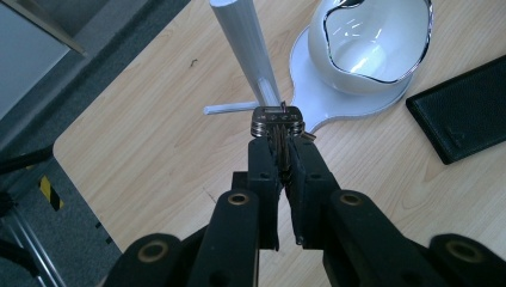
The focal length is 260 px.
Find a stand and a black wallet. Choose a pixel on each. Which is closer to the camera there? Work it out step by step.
Stand: pixel (248, 54), depth ≈ 14.4 cm
Black wallet: pixel (466, 110), depth ≈ 31.2 cm
Compare the depths: 14.4 < 31.2
Answer: stand
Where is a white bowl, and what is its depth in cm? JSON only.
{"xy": [374, 41], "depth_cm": 35.4}
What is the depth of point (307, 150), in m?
0.10
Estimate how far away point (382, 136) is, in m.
0.34
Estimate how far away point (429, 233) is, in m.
0.30
